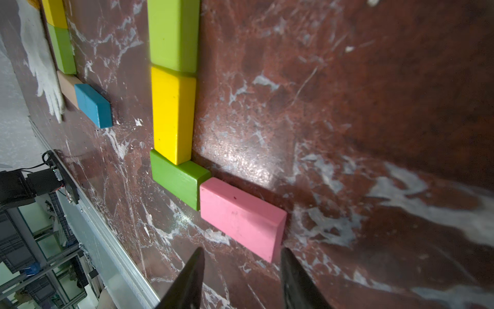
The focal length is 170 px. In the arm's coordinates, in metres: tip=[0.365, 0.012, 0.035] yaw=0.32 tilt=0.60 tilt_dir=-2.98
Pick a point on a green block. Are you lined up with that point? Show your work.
Green block: at (179, 179)
Where the gripper would land if it went straight down: (255, 236)
Error right in the image ≈ -0.070 m
Error up in the image ≈ 0.015 m
Image right, in the arm's axes = (cos(yaw), sin(yaw)) = (cos(0.32), sin(0.32)) = (0.949, 0.315)
Image up, in the arm's axes = (-sin(yaw), cos(yaw)) = (-0.315, 0.949)
Move = error right · image right + error up · image up = -0.070 · (0.949, 0.315) + 0.015 · (-0.315, 0.949) = (-0.071, -0.008) m
Goal = tip + move = (0.365, 0.012) + (-0.071, -0.008) = (0.294, 0.004) m
Length of the move = √((-0.071)² + (-0.008)²) = 0.071 m
Lined up (within 0.02 m)? 0.071 ≥ 0.02, so no
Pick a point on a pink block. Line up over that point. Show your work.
Pink block: at (242, 222)
Where the gripper would land if it went straight down: (255, 236)
Error right in the image ≈ -0.009 m
Error up in the image ≈ 0.006 m
Image right, in the arm's axes = (cos(yaw), sin(yaw)) = (cos(0.32), sin(0.32)) = (0.949, 0.315)
Image up, in the arm's axes = (-sin(yaw), cos(yaw)) = (-0.315, 0.949)
Move = error right · image right + error up · image up = -0.009 · (0.949, 0.315) + 0.006 · (-0.315, 0.949) = (-0.010, 0.003) m
Goal = tip + move = (0.365, 0.012) + (-0.010, 0.003) = (0.355, 0.015) m
Length of the move = √((-0.010)² + 0.003²) = 0.010 m
Lined up before moving (within 0.02 m)? 0.010 < 0.02, so yes
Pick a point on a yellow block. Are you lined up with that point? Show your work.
Yellow block: at (172, 115)
Where the gripper would land if it went straight down: (255, 236)
Error right in the image ≈ -0.067 m
Error up in the image ≈ 0.062 m
Image right, in the arm's axes = (cos(yaw), sin(yaw)) = (cos(0.32), sin(0.32)) = (0.949, 0.315)
Image up, in the arm's axes = (-sin(yaw), cos(yaw)) = (-0.315, 0.949)
Move = error right · image right + error up · image up = -0.067 · (0.949, 0.315) + 0.062 · (-0.315, 0.949) = (-0.083, 0.038) m
Goal = tip + move = (0.365, 0.012) + (-0.083, 0.038) = (0.282, 0.050) m
Length of the move = √((-0.083)² + 0.038²) = 0.091 m
Lined up (within 0.02 m)? 0.091 ≥ 0.02, so no
